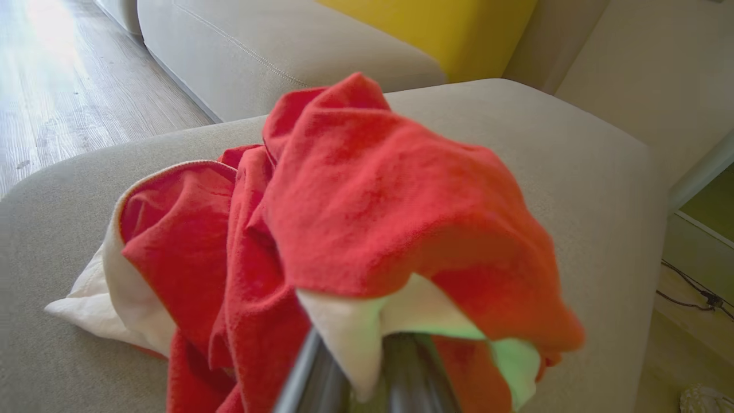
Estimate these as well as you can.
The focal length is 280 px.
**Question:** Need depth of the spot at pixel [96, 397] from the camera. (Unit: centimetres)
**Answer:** The distance between the lens and the spot at pixel [96, 397] is 14.5 cm.

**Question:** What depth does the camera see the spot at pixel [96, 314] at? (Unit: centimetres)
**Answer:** The estimated depth of the spot at pixel [96, 314] from the camera is 14.8 cm.

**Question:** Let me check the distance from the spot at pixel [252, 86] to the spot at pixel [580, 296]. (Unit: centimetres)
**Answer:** A straight line from the spot at pixel [252, 86] to the spot at pixel [580, 296] would be 67.4 cm long.

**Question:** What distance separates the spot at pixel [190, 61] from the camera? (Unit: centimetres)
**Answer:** The distance between the lens and the spot at pixel [190, 61] is 81.5 cm.

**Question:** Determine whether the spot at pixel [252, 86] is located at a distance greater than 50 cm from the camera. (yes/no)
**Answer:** Yes

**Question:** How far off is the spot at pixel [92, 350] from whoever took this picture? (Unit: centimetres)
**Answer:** The distance from the camera to the spot at pixel [92, 350] is 15.9 cm.

